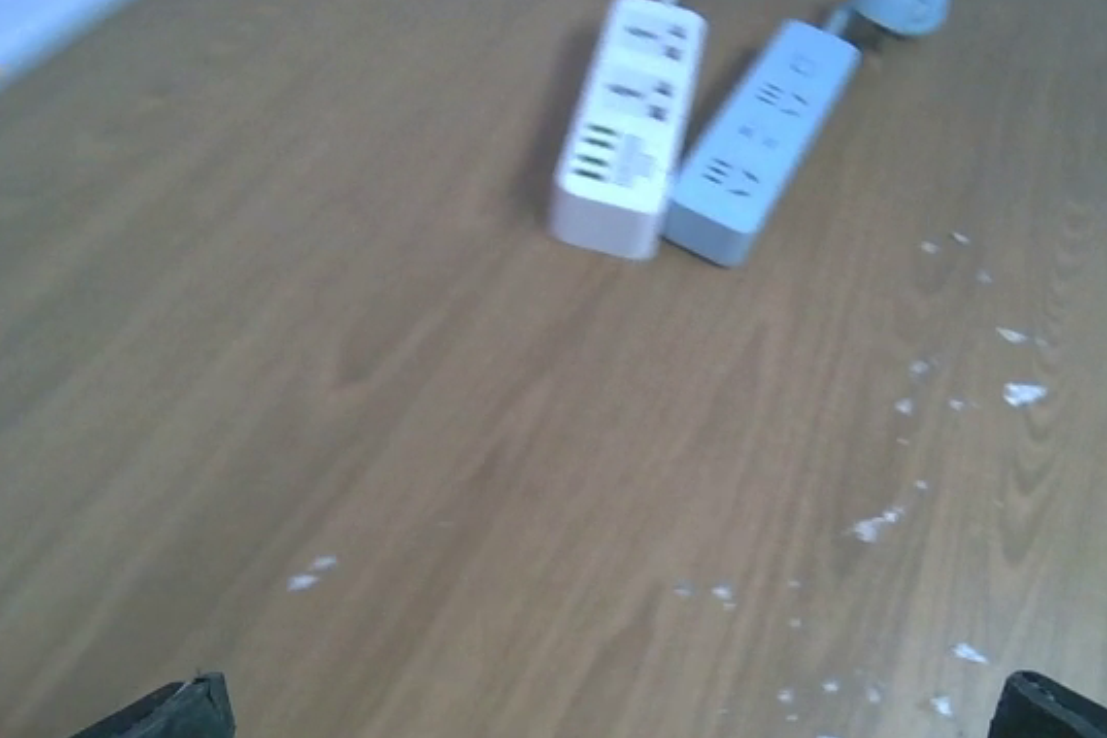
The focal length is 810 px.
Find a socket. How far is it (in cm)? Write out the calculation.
Position in the image: (739, 168)
Opposite edges: (716, 116), (798, 164)
Size in pixels = √((798 - 716)² + (164 - 116)²) = 95 px
Actual size ≈ 4.7 cm
Distance from the camera = focal length × actual size / size in pixels = 810 × 4.7 / 95 = 40.1 cm
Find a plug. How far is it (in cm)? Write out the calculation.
Position in the image: (633, 110)
Opposite edges: (576, 113), (682, 140)
Size in pixels = √((682 - 576)² + (140 - 113)²) = 109 px
Actual size ≈ 5.1 cm
Distance from the camera = focal length × actual size / size in pixels = 810 × 5.1 / 109 = 37.9 cm
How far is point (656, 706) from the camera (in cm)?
27.9
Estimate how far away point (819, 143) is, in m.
0.442
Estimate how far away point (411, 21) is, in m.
0.443
